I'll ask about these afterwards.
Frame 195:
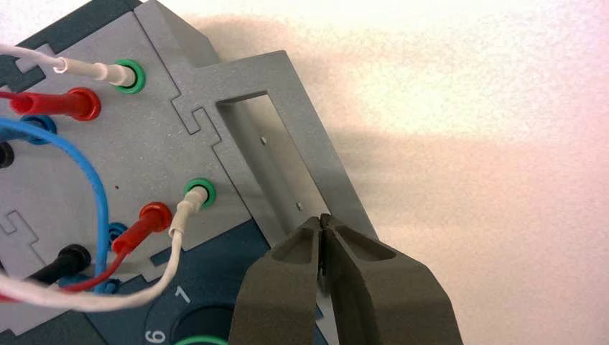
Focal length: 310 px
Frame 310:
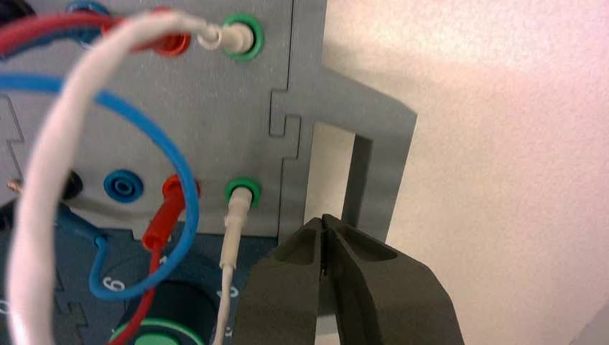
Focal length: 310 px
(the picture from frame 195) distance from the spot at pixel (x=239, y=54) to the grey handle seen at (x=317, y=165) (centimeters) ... 11
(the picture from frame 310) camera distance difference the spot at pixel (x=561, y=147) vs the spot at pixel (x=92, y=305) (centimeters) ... 6
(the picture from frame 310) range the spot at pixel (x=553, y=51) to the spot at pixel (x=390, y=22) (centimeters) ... 10
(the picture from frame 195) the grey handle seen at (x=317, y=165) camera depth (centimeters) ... 13
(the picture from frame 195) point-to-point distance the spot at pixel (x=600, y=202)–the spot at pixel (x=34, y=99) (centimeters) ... 34
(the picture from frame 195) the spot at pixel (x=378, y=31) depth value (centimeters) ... 20
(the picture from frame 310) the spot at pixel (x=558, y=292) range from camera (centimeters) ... 26
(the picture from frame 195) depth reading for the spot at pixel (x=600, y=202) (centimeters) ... 23
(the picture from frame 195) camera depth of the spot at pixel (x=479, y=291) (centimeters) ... 25
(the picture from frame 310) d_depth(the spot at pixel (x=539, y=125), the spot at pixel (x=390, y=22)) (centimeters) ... 3
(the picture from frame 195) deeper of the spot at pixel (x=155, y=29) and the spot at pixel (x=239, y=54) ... spot at pixel (x=239, y=54)
